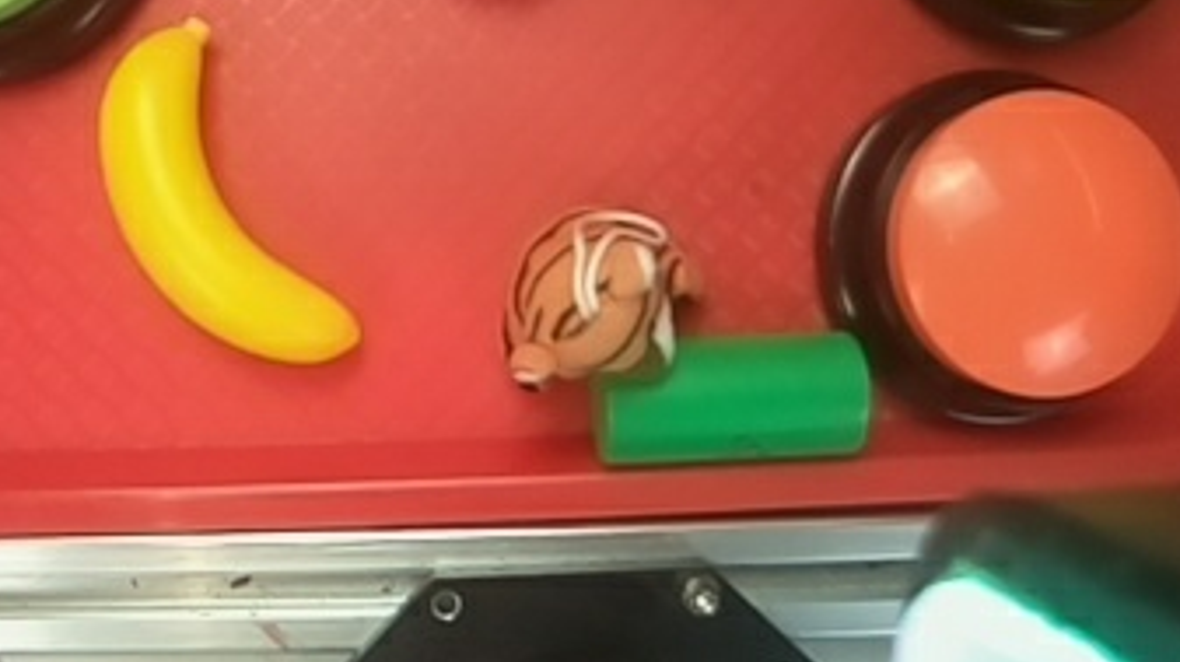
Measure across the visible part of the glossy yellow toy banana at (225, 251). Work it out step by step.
Actual size ≈ 8.3 cm
Endpoints: (126, 54), (282, 363)
Size in the image = √((282 - 126)² + (363 - 54)²) = 346 px
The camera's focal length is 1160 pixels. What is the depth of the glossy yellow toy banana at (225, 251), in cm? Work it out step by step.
Depth = focal length · actual size / size in the image = 1160 · 8.3 / 346 = 27.8 cm
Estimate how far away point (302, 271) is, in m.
0.292
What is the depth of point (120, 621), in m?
0.287
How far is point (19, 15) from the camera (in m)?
0.271
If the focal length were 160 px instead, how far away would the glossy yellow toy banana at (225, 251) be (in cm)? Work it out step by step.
Depth = focal length · actual size / size in the image = 160 · 8.3 / 346 = 3.8 cm
